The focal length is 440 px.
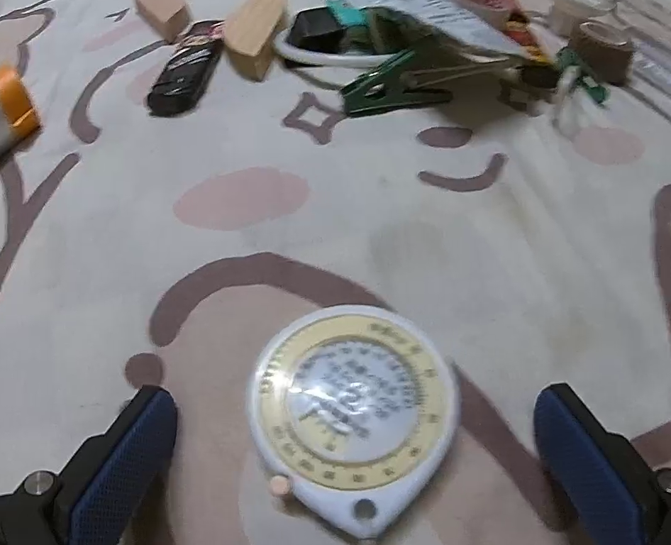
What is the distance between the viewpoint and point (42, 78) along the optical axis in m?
0.220

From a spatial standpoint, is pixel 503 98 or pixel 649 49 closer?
pixel 503 98

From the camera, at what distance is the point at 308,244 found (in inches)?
5.56

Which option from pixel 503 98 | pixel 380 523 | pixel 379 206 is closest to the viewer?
pixel 380 523

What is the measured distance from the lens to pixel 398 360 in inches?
4.14

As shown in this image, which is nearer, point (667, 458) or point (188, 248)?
point (667, 458)

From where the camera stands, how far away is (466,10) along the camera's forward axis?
17.7cm

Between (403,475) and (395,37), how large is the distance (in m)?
0.189

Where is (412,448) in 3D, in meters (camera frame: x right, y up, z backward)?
(0.017, -0.041, -0.093)

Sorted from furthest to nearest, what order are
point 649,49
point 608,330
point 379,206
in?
point 649,49
point 379,206
point 608,330

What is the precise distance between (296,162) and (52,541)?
14.5 cm

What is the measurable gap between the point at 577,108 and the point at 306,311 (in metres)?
0.170

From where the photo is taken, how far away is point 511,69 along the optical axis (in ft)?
0.653

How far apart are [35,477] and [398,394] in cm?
8.5

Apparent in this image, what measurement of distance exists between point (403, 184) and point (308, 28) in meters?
0.099

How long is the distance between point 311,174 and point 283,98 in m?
0.052

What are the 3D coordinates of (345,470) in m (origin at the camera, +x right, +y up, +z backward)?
(0.002, -0.045, -0.091)

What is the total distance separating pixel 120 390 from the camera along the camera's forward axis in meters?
0.114

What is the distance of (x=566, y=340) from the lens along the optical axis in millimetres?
120

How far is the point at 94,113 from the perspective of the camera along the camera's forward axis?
18.9 centimetres

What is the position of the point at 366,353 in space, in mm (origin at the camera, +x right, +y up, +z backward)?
(8, -20, -107)

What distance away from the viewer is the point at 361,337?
0.109 metres
